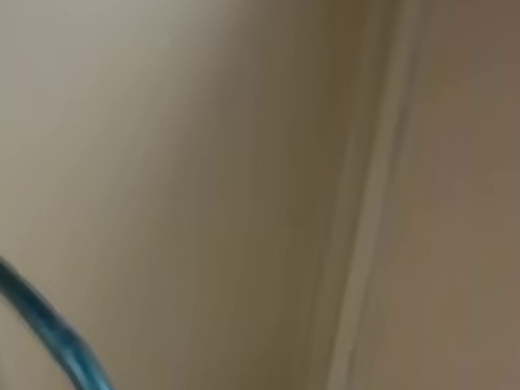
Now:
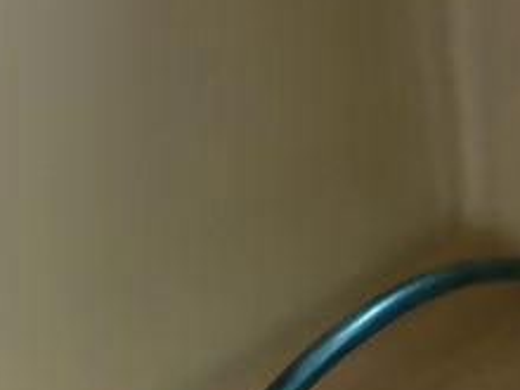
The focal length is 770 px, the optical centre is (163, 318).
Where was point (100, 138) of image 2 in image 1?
[95, 300]
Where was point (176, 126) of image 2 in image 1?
[148, 306]
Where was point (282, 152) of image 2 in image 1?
[212, 344]
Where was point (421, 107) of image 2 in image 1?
[312, 338]
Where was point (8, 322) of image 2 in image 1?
out of view
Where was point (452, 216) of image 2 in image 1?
out of view
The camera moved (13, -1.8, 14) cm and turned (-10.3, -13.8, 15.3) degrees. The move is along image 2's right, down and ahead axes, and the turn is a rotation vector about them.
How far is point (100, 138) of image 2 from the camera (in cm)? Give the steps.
In image 1: (95, 300)
Lens distortion: small
With the camera's turn undone = (95, 300) rotated by (10.3, 13.8, -15.3) degrees = (259, 154)
Disparity in x = 259 - 100 = 159 px
Pixels from centre = 259 - 163 = 96 px
Depth = (focal length × move right - pixels from centre × move ahead) / disparity = (770 × 13 - 96 × 14) / 159 = (10010 - 1344) / 159 = 8666 / 159 = 54.5 cm
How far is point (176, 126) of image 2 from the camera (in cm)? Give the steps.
In image 1: (148, 306)
Lens distortion: small
With the camera's turn undone = (148, 306) rotated by (10.3, 13.8, -15.3) degrees = (314, 144)
Disparity in x = 314 - 176 = 138 px
Pixels from centre = 314 - 163 = 151 px
Depth = (focal length × move right - pixels from centre × move ahead) / disparity = (770 × 13 - 151 × 14) / 138 = (10010 - 2114) / 138 = 7896 / 138 = 57.2 cm
